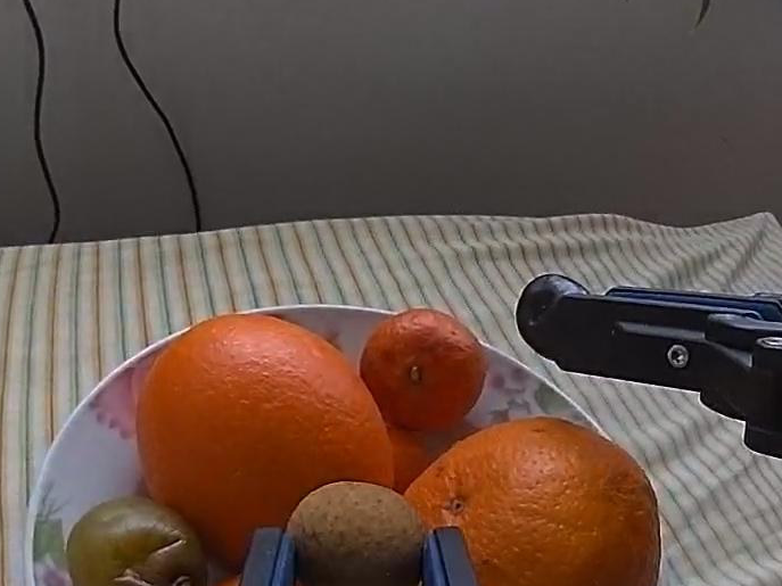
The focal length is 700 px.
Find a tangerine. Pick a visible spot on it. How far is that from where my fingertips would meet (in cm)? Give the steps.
Where the fingertips would meet: at (358, 550), depth ≈ 13.1 cm
Tangerine: at (425, 368), depth ≈ 21.0 cm
Forward = object depth − fingertip depth = 21.0 − 13.1 = 7.9 cm
Right of the fingertips ≈ 2.0 cm
Down from the fingertips ≈ -3.5 cm
Straight-line distance = √(forward² + right² + down²) = √(7.9² + 2.0² + (-3.5)²) = 8.9 cm
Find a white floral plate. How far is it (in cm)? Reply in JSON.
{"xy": [55, 454], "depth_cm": 18.0}
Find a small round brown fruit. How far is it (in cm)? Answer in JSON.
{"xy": [356, 544], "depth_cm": 11.7}
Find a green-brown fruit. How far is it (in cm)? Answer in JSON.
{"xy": [134, 556], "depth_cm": 14.6}
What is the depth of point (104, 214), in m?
0.472
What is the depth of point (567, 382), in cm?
29.0
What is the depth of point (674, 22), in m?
0.491
